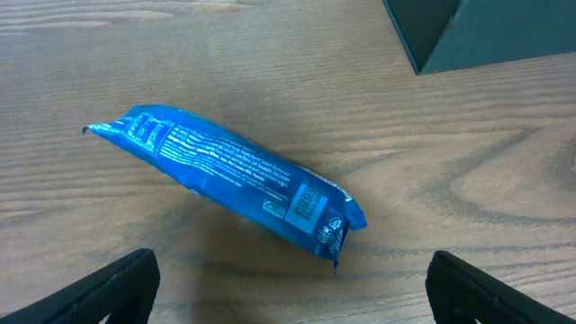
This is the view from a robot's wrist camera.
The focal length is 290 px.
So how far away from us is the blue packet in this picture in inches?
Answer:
About 6.9 in
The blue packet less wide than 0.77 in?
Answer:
Nope
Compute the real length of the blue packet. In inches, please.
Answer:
About 6.1 in
